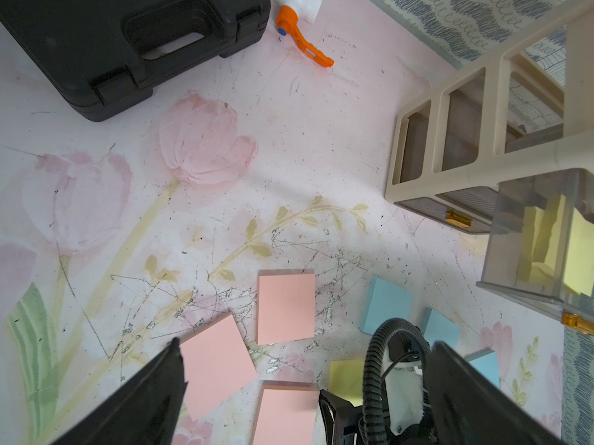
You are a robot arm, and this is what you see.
(1) Rejecting the object shown higher in the frame, which of the orange lever or the pink note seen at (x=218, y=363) would be chosen?
Solution: the pink note
(2) If the gripper's lateral error is its position minus the pink note's, with leftward positive in the camera view, is that error positive or negative?
Solution: negative
(3) Is the gripper's right side, from the camera's view, the side facing the pink note?
Solution: no
